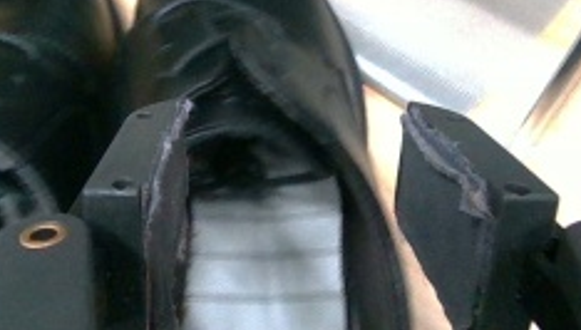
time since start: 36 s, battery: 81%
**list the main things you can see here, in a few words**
black gripper fingers, shiny black shoe-like items, pale ribbed strip

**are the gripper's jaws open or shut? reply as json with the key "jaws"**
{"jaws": "open"}

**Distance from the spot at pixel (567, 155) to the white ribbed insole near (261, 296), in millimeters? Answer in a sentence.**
The distance of the white ribbed insole near (261, 296) from the spot at pixel (567, 155) is about 157mm.

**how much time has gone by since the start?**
it's been 36 s since the start.

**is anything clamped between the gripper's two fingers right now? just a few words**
no, nothing gripped

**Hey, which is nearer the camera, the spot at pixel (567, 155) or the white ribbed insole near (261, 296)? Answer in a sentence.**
Between the white ribbed insole near (261, 296) and the spot at pixel (567, 155), the nearer to the camera turns out to be the white ribbed insole near (261, 296).

